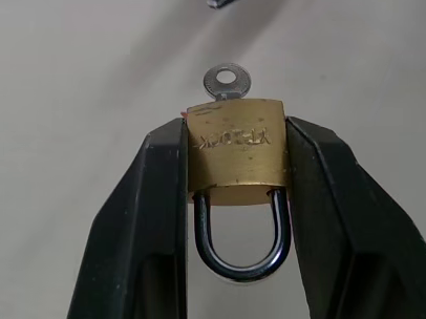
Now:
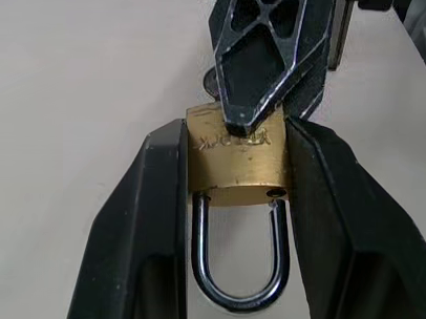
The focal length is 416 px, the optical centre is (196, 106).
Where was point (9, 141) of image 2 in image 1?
[52, 72]
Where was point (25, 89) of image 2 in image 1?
[68, 24]
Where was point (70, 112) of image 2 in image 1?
[113, 48]
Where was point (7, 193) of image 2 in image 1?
[50, 121]
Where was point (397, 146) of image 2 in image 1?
out of view
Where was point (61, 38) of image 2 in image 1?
out of view
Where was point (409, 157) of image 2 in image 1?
out of view
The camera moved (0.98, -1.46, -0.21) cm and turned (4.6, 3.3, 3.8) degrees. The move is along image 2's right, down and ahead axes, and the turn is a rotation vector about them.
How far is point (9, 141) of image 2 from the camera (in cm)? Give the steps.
Match in image 1: (52, 72)
Lens distortion: small
With the camera's turn undone = (52, 72) rotated by (-4.6, -3.3, -3.8) degrees = (24, 116)
Parallax in y = 116 - 141 = -25 px
Pixels from centre = 116 - 106 = 10 px
Depth = (focal length * move down - pixels from centre * move ahead) / parallax = (416 * (-1.46) - 10 * (-0.21)) / (-25) = (-607.36 - (-2.1)) / (-25) = -605.26 / (-25) = 24.2 cm
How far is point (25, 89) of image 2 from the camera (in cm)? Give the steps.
Match in image 1: (68, 24)
Lens distortion: small
With the camera's turn undone = (68, 24) rotated by (-4.6, -3.3, -3.8) degrees = (39, 66)
Parallax in y = 66 - 89 = -23 px
Pixels from centre = 66 - 106 = -40 px
Depth = (focal length * move down - pixels from centre * move ahead) / parallax = (416 * (-1.46) - (-40) * (-0.21)) / (-23) = (-607.36 - 8.4) / (-23) = -615.76 / (-23) = 26.8 cm
